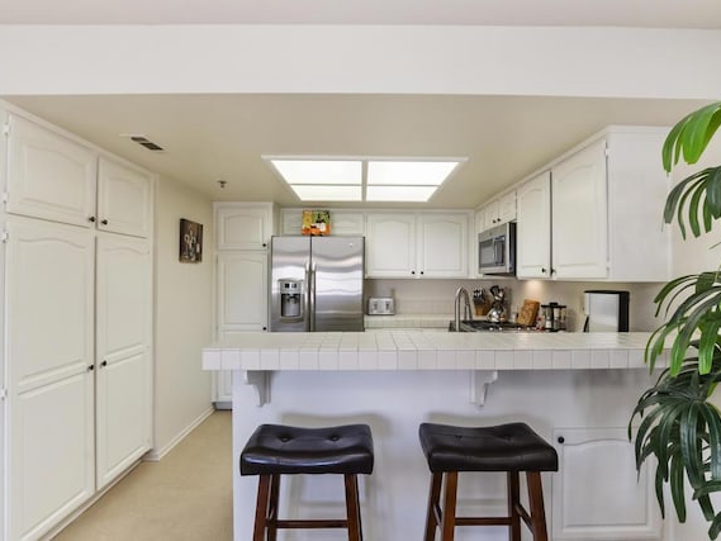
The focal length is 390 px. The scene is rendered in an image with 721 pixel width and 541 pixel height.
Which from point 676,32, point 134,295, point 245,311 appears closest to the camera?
point 676,32

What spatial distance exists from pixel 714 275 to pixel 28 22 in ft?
8.73

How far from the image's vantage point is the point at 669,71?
1634mm

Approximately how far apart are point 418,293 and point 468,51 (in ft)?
10.7

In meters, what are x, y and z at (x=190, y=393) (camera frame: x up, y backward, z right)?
(-1.08, -3.47, -1.49)

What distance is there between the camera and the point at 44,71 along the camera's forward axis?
5.32ft

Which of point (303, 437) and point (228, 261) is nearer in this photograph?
point (303, 437)

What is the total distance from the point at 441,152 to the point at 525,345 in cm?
120

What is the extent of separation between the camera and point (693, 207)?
112cm

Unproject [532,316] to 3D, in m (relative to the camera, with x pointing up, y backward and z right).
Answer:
(-0.40, -3.46, 1.51)

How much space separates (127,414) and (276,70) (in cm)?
231

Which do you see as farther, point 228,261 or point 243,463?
point 228,261

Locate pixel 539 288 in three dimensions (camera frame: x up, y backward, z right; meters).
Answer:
(-0.16, -3.55, 1.61)

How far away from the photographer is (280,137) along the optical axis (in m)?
2.09

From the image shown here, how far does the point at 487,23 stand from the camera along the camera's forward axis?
159 cm

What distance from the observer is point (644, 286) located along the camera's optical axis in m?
2.13

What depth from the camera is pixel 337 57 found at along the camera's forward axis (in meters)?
1.60

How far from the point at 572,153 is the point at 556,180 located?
220 mm

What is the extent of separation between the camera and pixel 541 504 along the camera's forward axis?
4.72 feet

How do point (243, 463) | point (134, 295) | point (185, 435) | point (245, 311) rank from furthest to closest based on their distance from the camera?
point (245, 311)
point (185, 435)
point (134, 295)
point (243, 463)

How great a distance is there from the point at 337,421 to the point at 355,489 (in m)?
0.39

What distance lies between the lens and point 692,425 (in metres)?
1.03

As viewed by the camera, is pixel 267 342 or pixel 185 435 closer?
pixel 267 342
